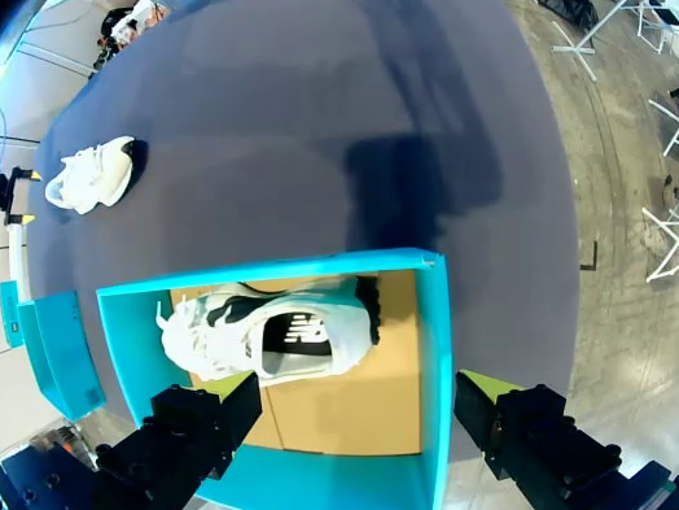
- is the point at (281, 458) nearer to camera compared to the point at (542, 245)
True or false?
- False
- In terms of distance from the camera, by what margin does the point at (316, 104) exceed the point at (436, 452) (centimeters)?
- 13.0 centimeters
- In this photo, does the point at (351, 39) lie less than 16 centimeters from the point the shot was taken from? True or false?
- False
- Give the depth of the point at (476, 238) relative to the camera. In centimeters, please.
- 29.2 centimeters
- What's the distance from my viewpoint to the point at (259, 471) (centimeters)?
- 29.3 centimeters
- How far is the point at (351, 39) away from the point at (316, 104) (centimeters)?
- 12.4 centimeters
- In three-dimensional space, how far apart are the point at (542, 245) and the point at (259, 471) (centimeters)?
- 49.7 centimeters
